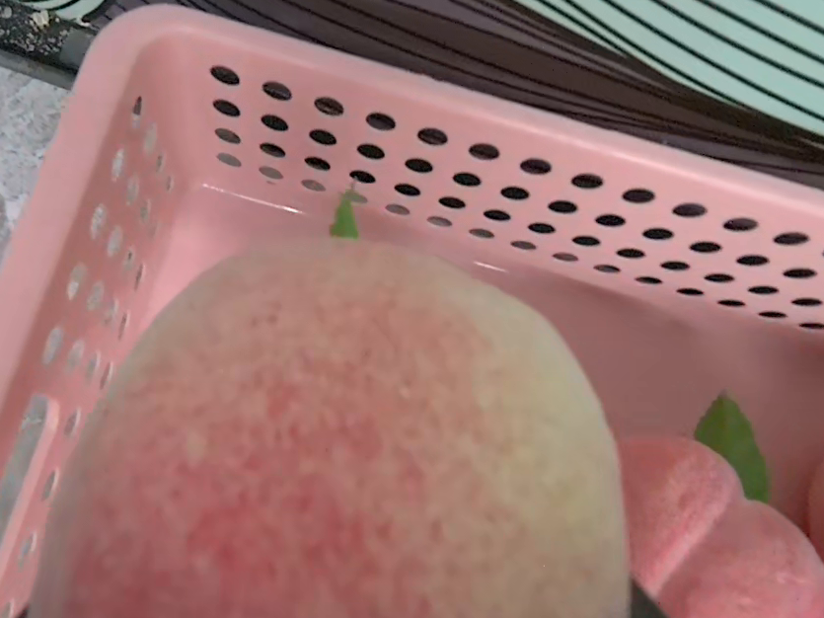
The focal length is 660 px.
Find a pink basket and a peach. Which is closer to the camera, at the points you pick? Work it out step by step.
Pink basket: pixel (711, 278), depth ≈ 21.3 cm
Peach: pixel (329, 603), depth ≈ 5.9 cm
Comparison: 5.9 < 21.3
Answer: peach
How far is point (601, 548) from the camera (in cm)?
6.8
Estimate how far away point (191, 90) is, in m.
0.189
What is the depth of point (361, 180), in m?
0.212
